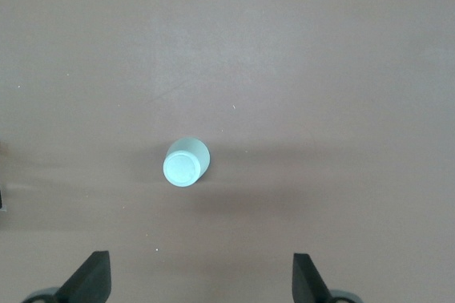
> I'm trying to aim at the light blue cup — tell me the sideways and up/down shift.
Left 4.3 cm and up 0.7 cm.
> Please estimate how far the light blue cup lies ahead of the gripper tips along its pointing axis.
29.4 cm.
